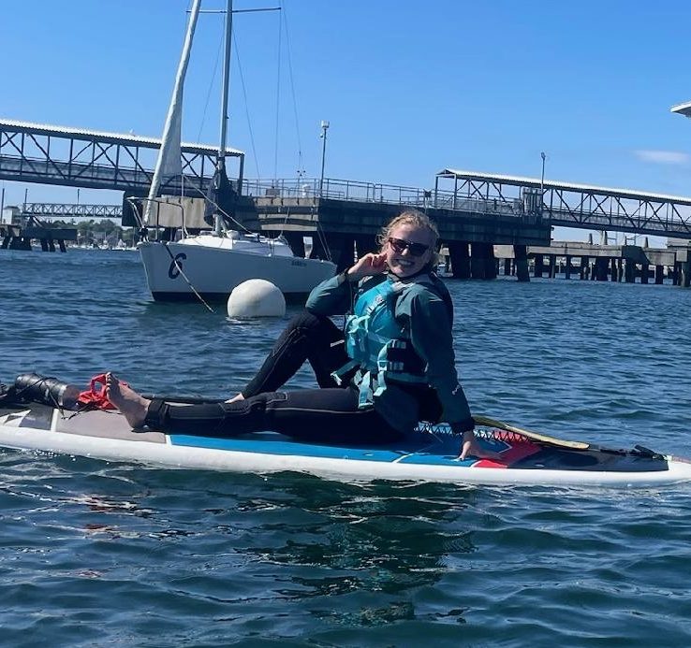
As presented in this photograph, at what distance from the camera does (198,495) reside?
21.2 ft

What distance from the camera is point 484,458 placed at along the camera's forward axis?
6.80 metres

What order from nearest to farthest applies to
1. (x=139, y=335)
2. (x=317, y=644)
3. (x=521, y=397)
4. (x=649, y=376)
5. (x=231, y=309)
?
(x=317, y=644) < (x=521, y=397) < (x=649, y=376) < (x=139, y=335) < (x=231, y=309)

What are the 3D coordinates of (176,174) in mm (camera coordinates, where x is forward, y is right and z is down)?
(28719, -4680, -4149)

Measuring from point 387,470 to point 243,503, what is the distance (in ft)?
3.21

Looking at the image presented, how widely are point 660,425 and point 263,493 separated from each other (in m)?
5.07

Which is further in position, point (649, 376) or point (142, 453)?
point (649, 376)

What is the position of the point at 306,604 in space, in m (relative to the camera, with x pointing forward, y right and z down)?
(4.73, -0.18, 1.28)

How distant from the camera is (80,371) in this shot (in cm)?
1217

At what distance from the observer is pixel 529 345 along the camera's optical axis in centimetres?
1795

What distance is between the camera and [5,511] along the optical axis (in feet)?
19.6

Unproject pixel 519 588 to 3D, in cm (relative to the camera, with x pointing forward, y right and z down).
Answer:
(509, 85, 130)

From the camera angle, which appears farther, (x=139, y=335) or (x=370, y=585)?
(x=139, y=335)

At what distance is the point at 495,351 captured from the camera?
16750 millimetres

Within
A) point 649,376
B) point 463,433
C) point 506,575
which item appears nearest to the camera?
point 506,575

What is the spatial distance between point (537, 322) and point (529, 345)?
672 centimetres

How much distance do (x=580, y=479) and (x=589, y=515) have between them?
54 centimetres

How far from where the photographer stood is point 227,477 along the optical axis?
267 inches

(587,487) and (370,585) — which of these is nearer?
(370,585)

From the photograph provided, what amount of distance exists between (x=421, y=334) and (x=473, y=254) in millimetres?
52580

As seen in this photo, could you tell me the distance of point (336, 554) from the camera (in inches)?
214

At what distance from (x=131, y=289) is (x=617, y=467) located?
28.4 meters

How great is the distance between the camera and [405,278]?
6410mm
